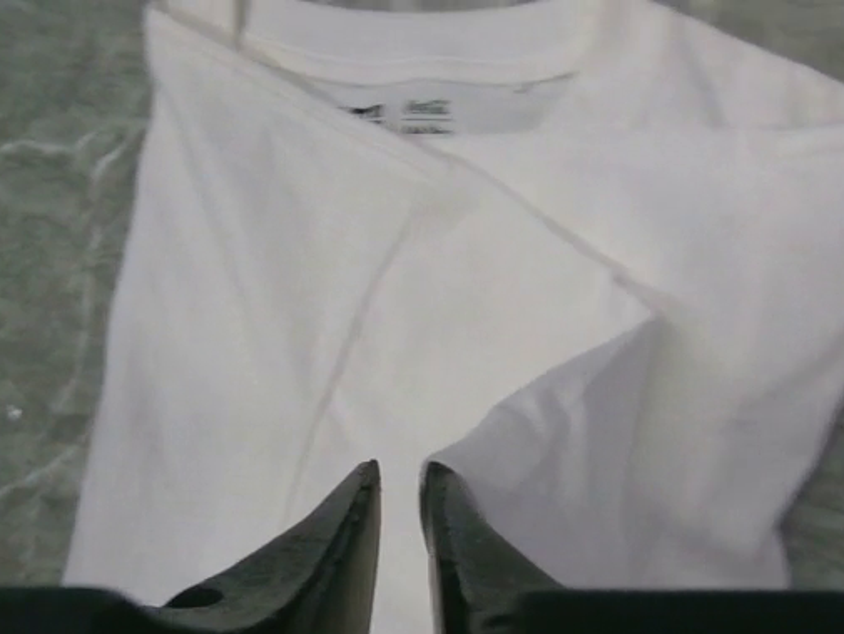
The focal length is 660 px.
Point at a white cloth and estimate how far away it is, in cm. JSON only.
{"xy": [348, 291], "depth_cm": 26.0}
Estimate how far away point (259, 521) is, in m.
0.259
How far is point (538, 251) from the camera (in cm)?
24.3
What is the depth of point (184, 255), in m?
0.278
